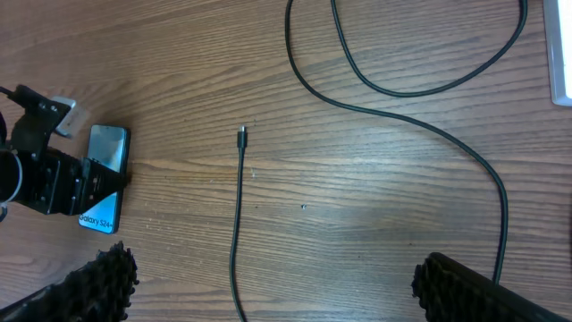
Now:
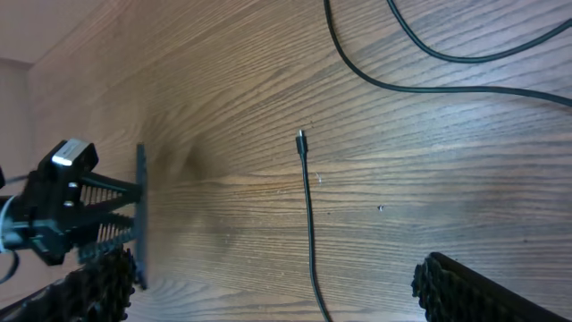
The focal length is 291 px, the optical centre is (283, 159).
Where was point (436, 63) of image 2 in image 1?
[367, 90]
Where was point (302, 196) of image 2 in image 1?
[234, 188]
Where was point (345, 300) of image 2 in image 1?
[258, 290]
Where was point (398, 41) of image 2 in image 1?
[341, 65]
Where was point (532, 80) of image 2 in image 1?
[431, 118]
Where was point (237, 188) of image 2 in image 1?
[169, 172]
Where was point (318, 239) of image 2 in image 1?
[242, 230]
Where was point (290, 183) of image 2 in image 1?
[225, 175]
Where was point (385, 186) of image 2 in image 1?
[311, 187]
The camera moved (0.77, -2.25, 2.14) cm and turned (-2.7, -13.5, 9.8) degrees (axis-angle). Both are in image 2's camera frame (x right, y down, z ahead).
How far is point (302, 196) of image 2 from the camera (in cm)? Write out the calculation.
Same point in image 1: (234, 188)
Lens distortion: small
Without the rotation = (234, 188) rotated by (2.7, 13.5, -9.8) degrees = (307, 176)
Shift in y = 176 - 196 = -20 px
Pixels from centre = 176 - 159 = 17 px
Depth = (focal length × move down - pixels from centre × move ahead) / shift = (291 × (-2.25) - 17 × 2.14) / (-20) = (-654.75 - 36.38) / (-20) = -691.13 / (-20) = 34.6 cm
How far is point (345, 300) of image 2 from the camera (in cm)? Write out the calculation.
Same point in image 1: (258, 290)
Lens distortion: small
Without the rotation = (258, 290) rotated by (2.7, 13.5, -9.8) degrees = (348, 272)
Shift in y = 272 - 300 = -28 px
Pixels from centre = 272 - 159 = 113 px
Depth = (focal length × move down - pixels from centre × move ahead) / shift = (291 × (-2.25) - 113 × 2.14) / (-28) = (-654.75 - 241.82) / (-28) = -896.57 / (-28) = 32.0 cm
